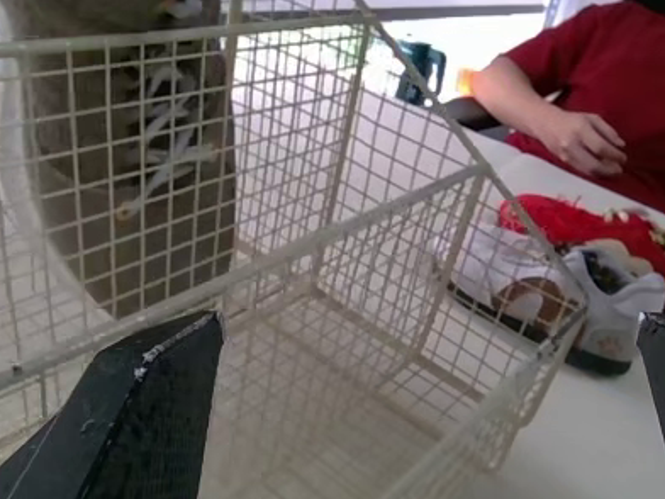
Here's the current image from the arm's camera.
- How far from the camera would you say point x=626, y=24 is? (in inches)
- 46.2 in
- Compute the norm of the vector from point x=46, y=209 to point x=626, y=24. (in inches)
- 46.5 in
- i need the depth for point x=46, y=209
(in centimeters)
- 24.6 cm
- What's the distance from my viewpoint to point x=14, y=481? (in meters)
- 0.061 m
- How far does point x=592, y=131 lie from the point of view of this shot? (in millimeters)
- 923 mm
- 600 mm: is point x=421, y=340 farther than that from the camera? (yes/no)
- no
